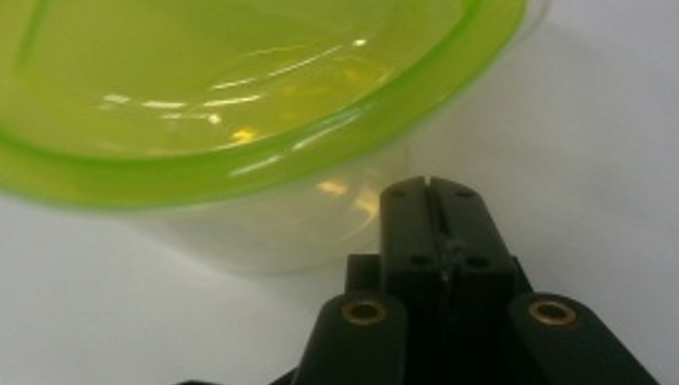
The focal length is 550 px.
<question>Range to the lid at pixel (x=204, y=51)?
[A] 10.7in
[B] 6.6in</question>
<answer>[B]</answer>
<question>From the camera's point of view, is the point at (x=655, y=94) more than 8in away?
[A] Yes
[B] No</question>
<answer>[B]</answer>
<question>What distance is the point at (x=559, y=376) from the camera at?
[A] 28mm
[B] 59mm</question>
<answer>[B]</answer>
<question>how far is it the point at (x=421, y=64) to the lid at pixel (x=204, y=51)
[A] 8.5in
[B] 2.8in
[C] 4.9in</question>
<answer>[B]</answer>
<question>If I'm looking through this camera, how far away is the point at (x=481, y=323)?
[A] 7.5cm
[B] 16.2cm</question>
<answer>[A]</answer>
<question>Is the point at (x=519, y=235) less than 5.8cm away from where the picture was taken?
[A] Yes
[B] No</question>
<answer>[B]</answer>
